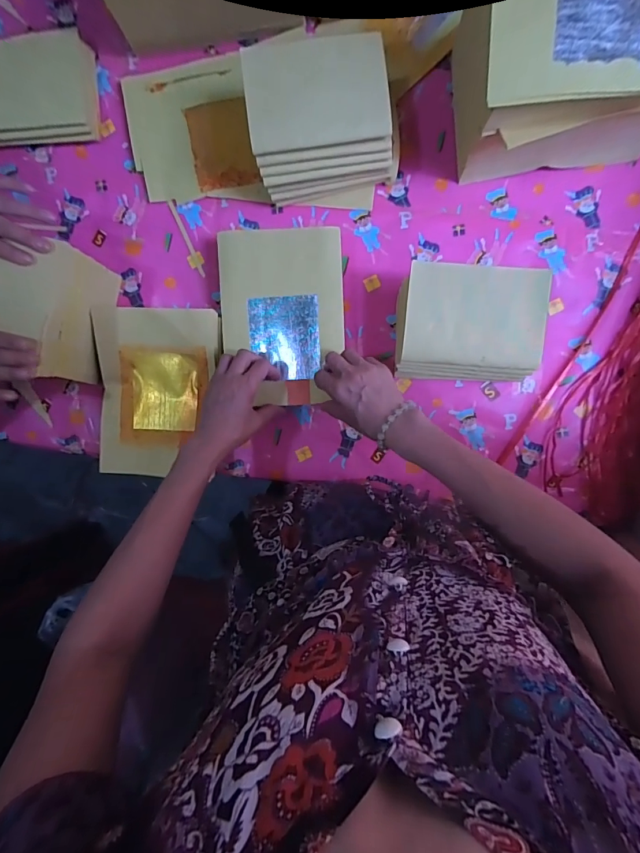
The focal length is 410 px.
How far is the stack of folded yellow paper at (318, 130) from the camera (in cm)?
50.3
